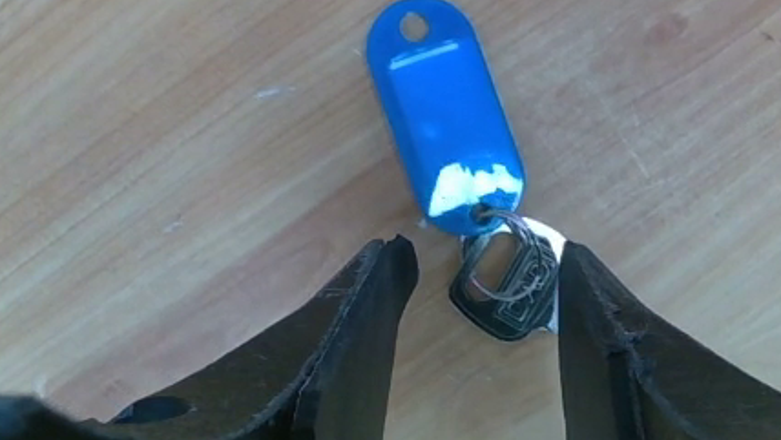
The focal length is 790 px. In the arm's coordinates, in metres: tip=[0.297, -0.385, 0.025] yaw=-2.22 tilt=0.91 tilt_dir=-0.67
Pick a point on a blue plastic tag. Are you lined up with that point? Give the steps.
Blue plastic tag: pixel (444, 114)
Where the gripper would land if lowered vertically: (474, 253)
Gap right in the image ≈ -0.006 m
Gap up in the image ≈ 0.027 m
Image right, in the arm's axes = (cos(yaw), sin(yaw)) = (cos(-2.22), sin(-2.22)) = (-0.605, -0.797)
Image up, in the arm's axes = (-sin(yaw), cos(yaw)) = (0.797, -0.605)
Move = gap right × image right + gap up × image up = -0.006 × (-0.605, -0.797) + 0.027 × (0.797, -0.605) = (0.025, -0.012) m
Target = tip + move = (0.297, -0.385) + (0.025, -0.012) = (0.322, -0.397) m
Length of the move = √(0.025² + (-0.012)²) = 0.028 m
Lined up (within 0.02 m)? 0.028 ≥ 0.02, so no
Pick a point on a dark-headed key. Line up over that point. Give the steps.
Dark-headed key: pixel (506, 278)
Where the gripper would land if lowered vertically: (474, 253)
Gap right in the image ≈ 0.006 m
Gap up in the image ≈ -0.005 m
Image right, in the arm's axes = (cos(yaw), sin(yaw)) = (cos(-2.22), sin(-2.22)) = (-0.605, -0.797)
Image up, in the arm's axes = (-sin(yaw), cos(yaw)) = (0.797, -0.605)
Move = gap right × image right + gap up × image up = 0.006 × (-0.605, -0.797) + (-0.005) × (0.797, -0.605) = (-0.008, -0.002) m
Target = tip + move = (0.297, -0.385) + (-0.008, -0.002) = (0.289, -0.387) m
Length of the move = √((-0.008)² + (-0.002)²) = 0.008 m
Already lined up (within 0.02 m)? 0.008 < 0.02, so yes
